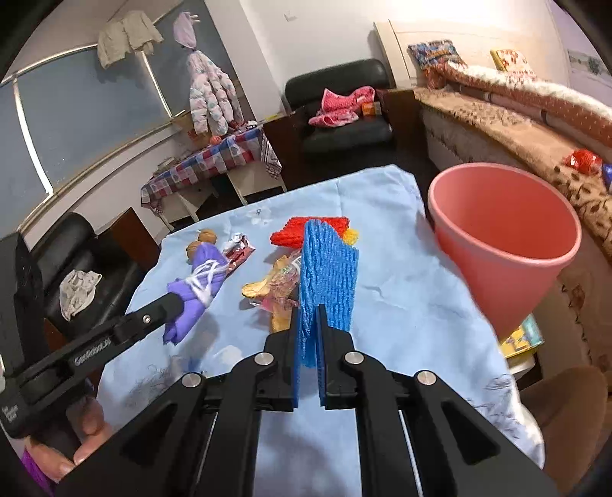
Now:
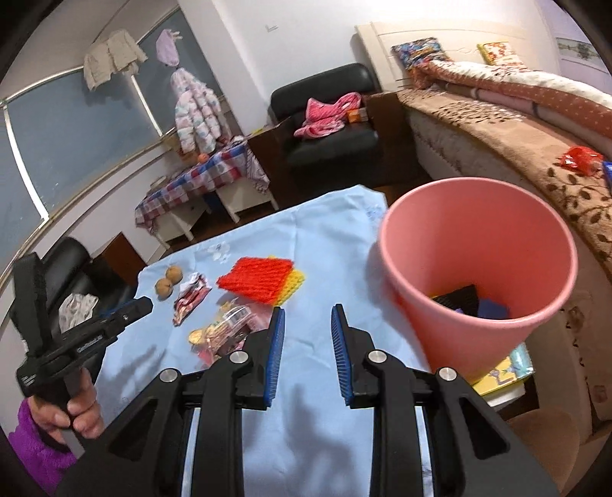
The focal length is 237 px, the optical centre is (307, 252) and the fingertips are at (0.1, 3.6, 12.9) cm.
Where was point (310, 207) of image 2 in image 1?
[352, 179]
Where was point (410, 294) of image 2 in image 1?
[467, 241]
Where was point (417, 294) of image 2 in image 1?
[473, 240]
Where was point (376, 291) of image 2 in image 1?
[429, 246]
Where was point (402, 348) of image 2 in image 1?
[460, 290]
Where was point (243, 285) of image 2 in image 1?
[303, 238]
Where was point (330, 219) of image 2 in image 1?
[373, 190]
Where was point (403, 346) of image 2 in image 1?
[459, 287]
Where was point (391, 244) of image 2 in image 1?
[438, 209]
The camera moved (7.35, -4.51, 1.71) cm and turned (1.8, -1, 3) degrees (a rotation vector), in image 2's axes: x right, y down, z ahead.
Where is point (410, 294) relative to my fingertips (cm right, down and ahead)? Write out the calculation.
Same point in image 1: (467, 241)
Lens distortion: too large to triangulate
Estimated depth ≈ 16.2 cm
Right of the camera ≈ 7.7 cm
Down from the camera ≈ 3.1 cm
Offset = (right, down, depth) - fingertips = (7.7, 3.1, 16.2) - (0.1, 3.6, 12.9) = (7.6, -0.5, 3.3) cm
Would the fingertips close on that exact spot? no
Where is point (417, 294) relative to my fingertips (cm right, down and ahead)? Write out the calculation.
Same point in image 1: (473, 240)
Lens distortion: too large to triangulate
Estimated depth ≈ 15.8 cm
Right of the camera ≈ 8.1 cm
Down from the camera ≈ 3.1 cm
Offset = (right, down, depth) - fingertips = (8.1, 3.1, 15.8) - (0.1, 3.6, 12.9) = (8.0, -0.5, 2.9) cm
Would the fingertips close on that exact spot? no
